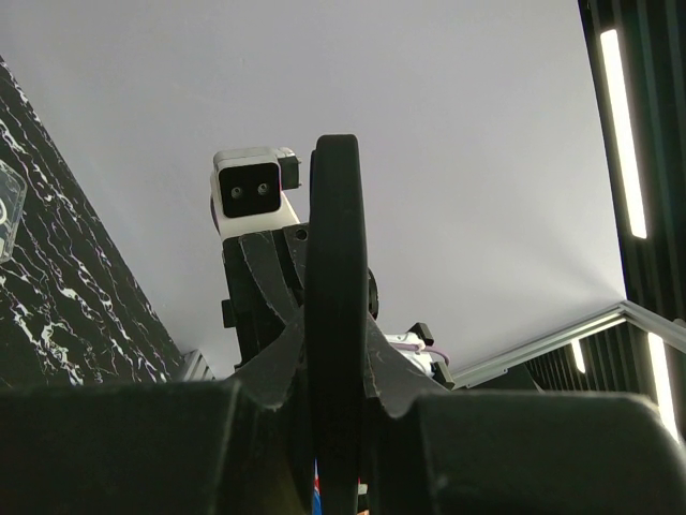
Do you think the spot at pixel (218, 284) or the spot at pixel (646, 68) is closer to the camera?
The spot at pixel (218, 284)

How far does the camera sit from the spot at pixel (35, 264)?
0.527 metres

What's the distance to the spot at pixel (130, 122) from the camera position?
0.737 metres

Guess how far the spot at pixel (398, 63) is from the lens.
0.752 metres

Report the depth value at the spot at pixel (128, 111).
0.731 metres

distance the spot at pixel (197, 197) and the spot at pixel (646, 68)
2.210 metres

